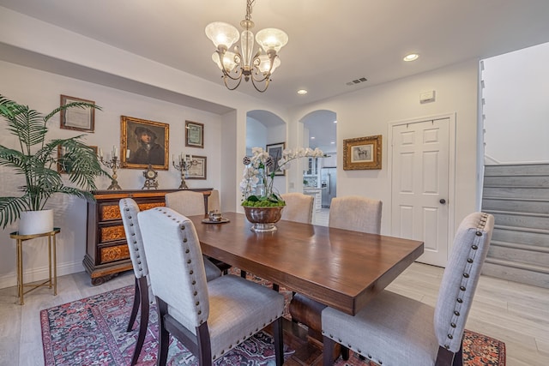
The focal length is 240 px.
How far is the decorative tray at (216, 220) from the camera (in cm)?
212.1
